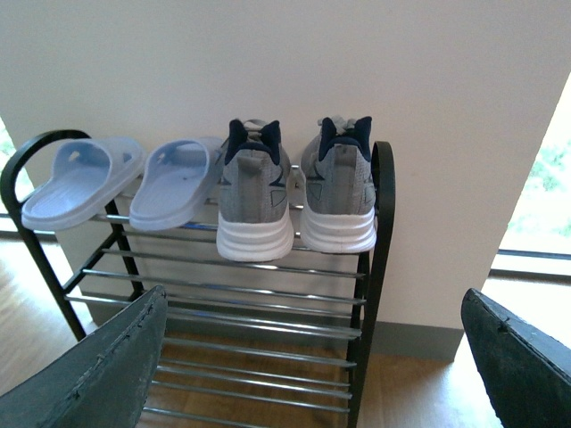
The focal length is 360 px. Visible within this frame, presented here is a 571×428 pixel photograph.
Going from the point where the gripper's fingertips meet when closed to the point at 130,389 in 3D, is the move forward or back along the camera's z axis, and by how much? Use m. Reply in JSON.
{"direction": "back", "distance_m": 0.021}

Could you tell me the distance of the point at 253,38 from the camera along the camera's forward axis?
473 millimetres

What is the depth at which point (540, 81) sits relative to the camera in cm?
45.1

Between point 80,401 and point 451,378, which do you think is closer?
point 80,401

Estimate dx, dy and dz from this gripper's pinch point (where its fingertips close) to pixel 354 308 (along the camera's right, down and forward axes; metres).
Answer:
(0.125, 0.153, 0.587)

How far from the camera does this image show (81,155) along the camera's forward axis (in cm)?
50.5

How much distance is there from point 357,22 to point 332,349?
687 mm

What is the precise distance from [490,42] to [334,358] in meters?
0.695

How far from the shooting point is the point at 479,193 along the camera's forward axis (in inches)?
21.57

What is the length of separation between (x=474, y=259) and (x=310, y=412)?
0.445m

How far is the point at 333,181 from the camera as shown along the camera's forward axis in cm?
34.3

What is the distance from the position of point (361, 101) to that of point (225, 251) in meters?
0.292

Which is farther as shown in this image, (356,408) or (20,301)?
(20,301)

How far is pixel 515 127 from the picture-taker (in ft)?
1.600

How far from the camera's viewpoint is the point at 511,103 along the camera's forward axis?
47.1cm

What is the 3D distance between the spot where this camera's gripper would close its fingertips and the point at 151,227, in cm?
33.6

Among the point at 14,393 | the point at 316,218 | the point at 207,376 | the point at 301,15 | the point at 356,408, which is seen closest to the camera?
the point at 14,393

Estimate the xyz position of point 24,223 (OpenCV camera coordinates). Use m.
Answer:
(-0.312, 0.006, 0.419)

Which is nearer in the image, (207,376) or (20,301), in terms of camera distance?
(207,376)

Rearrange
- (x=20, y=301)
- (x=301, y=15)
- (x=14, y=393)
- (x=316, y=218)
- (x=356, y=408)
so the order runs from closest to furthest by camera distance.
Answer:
(x=14, y=393)
(x=316, y=218)
(x=301, y=15)
(x=356, y=408)
(x=20, y=301)

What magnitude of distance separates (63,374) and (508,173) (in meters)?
0.598

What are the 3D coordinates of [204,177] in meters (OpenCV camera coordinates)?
(-0.101, -0.051, 0.445)

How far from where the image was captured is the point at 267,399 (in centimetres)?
73.5

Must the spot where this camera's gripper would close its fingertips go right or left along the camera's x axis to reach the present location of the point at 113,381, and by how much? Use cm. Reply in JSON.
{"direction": "left", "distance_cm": 4.3}

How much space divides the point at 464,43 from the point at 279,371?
0.719 metres

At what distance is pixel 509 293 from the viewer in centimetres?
102.8

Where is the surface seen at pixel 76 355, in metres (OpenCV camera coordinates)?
(-0.042, 0.027, 0.070)
